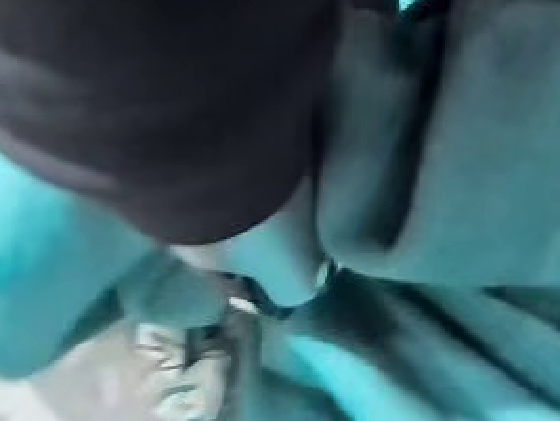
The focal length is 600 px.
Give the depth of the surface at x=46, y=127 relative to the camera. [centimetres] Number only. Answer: 8
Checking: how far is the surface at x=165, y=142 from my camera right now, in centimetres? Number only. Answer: 8
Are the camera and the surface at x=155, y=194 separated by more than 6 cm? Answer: Yes.
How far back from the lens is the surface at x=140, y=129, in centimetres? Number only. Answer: 8
